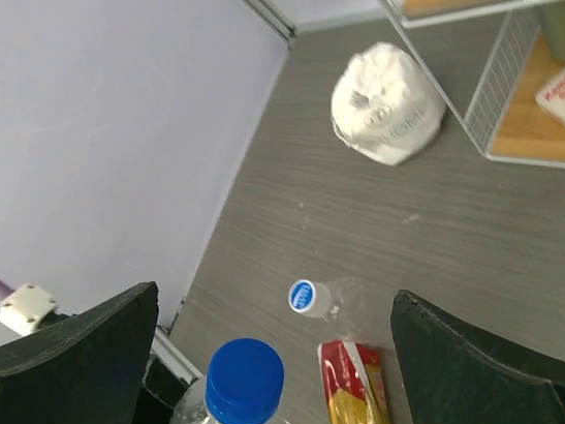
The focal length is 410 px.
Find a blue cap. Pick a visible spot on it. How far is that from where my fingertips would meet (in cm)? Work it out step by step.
Where the fingertips would meet: pixel (271, 296), depth ≈ 14.9 cm
Blue cap: pixel (244, 381), depth ≈ 15.1 cm
Ahead = object depth - fingertip depth = 15.1 - 14.9 = 0.2 cm
Right of the fingertips ≈ -1.0 cm
Down from the fingertips ≈ 3.2 cm
Distance = √(ahead² + right² + down²) = √(0.2² + (-1.0)² + 3.2²) = 3.4 cm
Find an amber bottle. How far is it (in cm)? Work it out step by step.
Location: (361, 406)
Edges: (331, 423), (389, 413)
Apparent span = √((389 - 331)² + (423 - 413)²) = 59 px
True span ≈ 6.7 cm
Depth = focal length · true span / apparent span = 410 · 6.7 / 59 = 46.6 cm
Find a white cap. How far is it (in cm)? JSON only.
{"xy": [303, 296], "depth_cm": 34.9}
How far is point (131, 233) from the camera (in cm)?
81.5
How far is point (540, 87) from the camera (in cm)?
45.9
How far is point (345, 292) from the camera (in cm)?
37.1
